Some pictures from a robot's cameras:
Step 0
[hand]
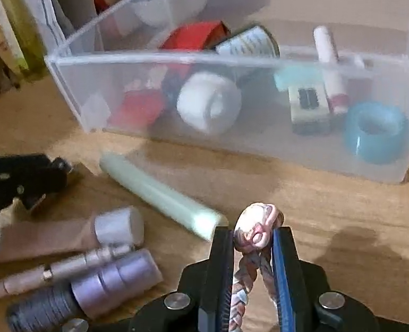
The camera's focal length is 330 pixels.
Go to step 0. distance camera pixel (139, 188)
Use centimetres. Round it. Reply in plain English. Pixel (139, 188) sits about 20 centimeters away.
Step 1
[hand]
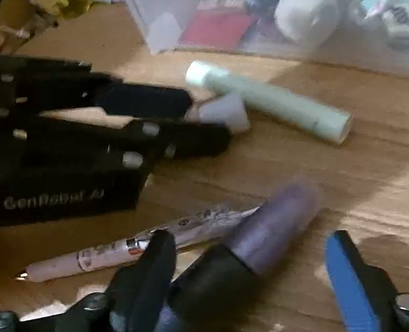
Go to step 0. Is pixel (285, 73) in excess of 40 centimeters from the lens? No
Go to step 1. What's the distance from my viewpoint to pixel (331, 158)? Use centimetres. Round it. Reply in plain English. I'd say 15 centimeters.
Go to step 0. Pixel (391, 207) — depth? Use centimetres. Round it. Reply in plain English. Its depth is about 16 centimeters.
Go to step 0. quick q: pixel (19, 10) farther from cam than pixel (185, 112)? Yes
